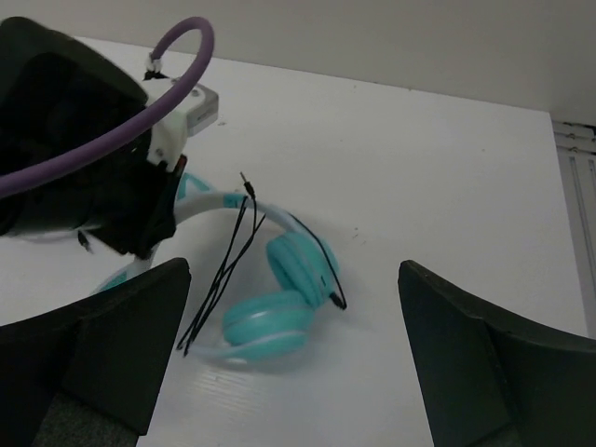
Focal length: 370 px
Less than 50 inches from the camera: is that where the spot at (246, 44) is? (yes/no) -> Yes
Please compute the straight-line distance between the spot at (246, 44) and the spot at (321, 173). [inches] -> 10.5 inches
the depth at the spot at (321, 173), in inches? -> 20.8 inches
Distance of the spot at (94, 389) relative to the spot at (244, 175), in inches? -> 17.8 inches
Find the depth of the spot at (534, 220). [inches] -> 19.9 inches
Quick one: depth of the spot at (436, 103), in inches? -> 23.7 inches
